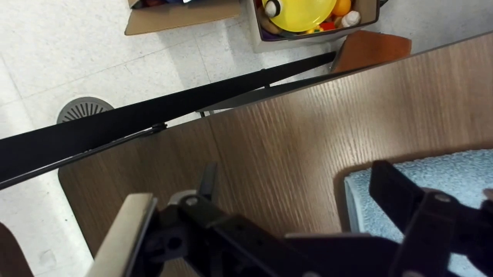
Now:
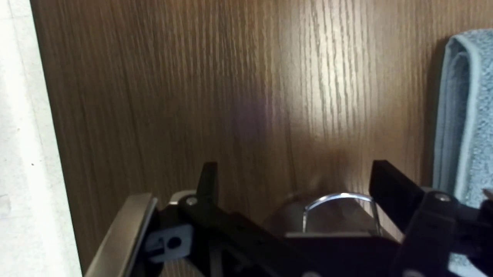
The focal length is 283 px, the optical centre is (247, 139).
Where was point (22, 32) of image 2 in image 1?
[31, 108]
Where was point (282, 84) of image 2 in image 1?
hidden
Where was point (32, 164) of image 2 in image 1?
[66, 219]
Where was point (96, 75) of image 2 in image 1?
hidden
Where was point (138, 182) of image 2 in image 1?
out of view
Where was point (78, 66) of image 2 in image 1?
hidden
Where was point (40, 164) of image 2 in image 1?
[72, 218]
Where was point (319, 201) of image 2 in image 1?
out of view
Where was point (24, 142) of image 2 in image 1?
[55, 203]
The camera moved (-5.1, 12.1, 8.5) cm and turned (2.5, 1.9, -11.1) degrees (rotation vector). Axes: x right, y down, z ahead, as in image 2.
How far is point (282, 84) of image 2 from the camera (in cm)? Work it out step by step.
Same point in image 1: hidden, so can't triangulate
Depth ≈ 17.1 cm
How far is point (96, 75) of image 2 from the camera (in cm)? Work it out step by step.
Same point in image 1: hidden, so can't triangulate
Depth ≈ 17.0 cm
